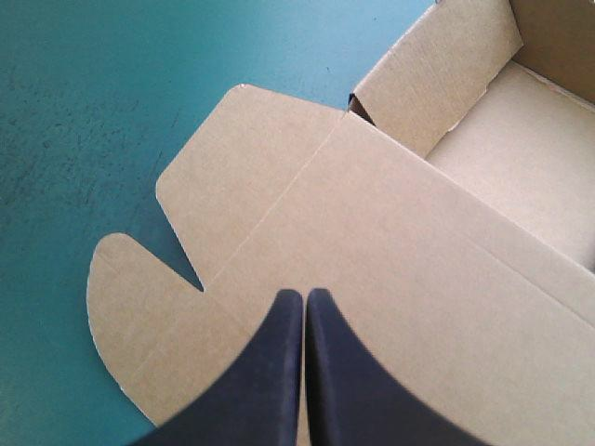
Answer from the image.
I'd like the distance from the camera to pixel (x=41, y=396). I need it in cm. 36.2
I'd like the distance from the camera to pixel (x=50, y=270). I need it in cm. 40.7
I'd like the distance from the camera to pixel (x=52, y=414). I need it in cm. 35.6
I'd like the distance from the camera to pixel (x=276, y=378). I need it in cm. 7.8
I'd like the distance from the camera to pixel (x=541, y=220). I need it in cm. 41.1
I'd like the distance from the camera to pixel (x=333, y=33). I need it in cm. 51.4
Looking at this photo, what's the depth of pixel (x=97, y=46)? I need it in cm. 51.7
